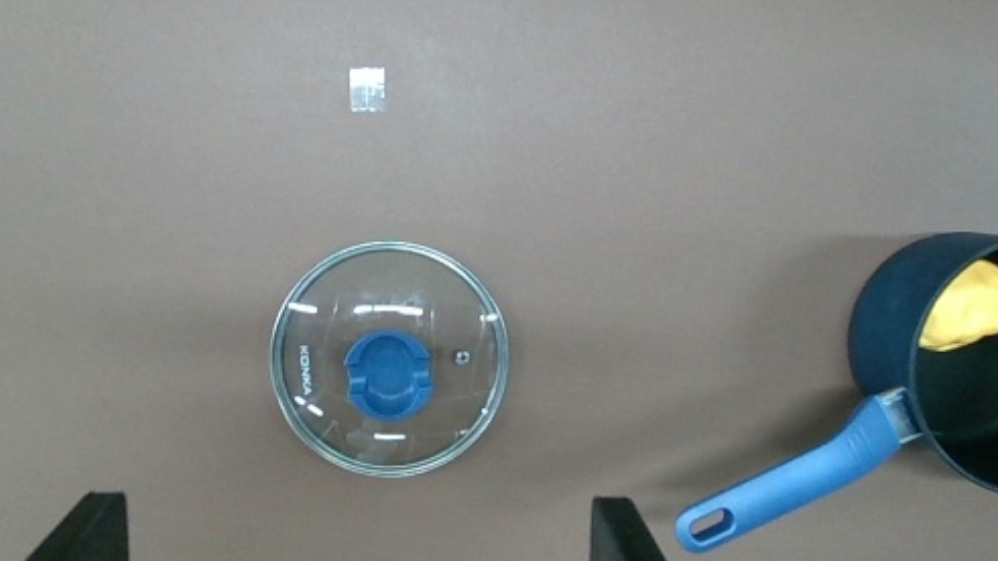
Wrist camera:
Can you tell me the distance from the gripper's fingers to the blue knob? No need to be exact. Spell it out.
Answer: Thirty-eight centimetres.
